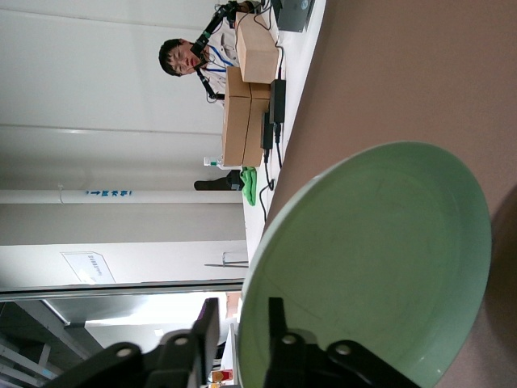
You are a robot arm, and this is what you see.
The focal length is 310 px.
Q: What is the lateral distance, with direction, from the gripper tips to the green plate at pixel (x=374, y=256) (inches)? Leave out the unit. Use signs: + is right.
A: +3
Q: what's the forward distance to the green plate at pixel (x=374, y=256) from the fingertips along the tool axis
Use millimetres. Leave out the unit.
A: 21
